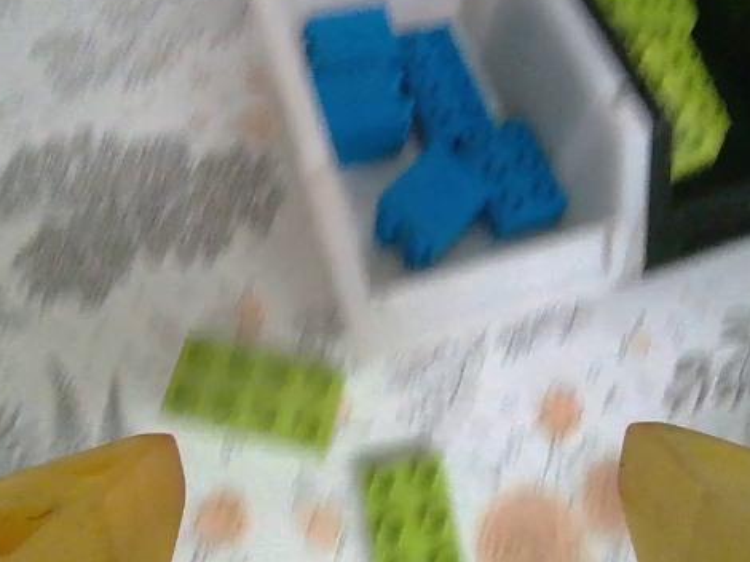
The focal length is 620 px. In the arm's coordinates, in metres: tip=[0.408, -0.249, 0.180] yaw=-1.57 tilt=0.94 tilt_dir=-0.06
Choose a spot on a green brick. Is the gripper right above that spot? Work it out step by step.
Green brick: at (415, 535)
Where the gripper would land: (368, 516)
Gap right in the picture ~ 0.017 m
Gap up in the picture ~ -0.006 m
Picture right, in the arm's axes = (cos(yaw), sin(yaw)) = (cos(-1.57), sin(-1.57)) = (0.001, -1.000)
Picture up, in the arm's axes = (-sin(yaw), cos(yaw)) = (1.000, 0.001)
Move = gap right * picture right + gap up * picture up = 0.017 * (0.001, -1.000) + (-0.006) * (1.000, 0.001) = (-0.006, -0.017) m
Goal = tip + move = (0.408, -0.249) + (-0.006, -0.017) = (0.402, -0.266) m
Length of the move = sqrt((-0.006)**2 + (-0.017)**2) = 0.018 m
Lined up (within 0.02 m)? 0.018 < 0.02, so yes
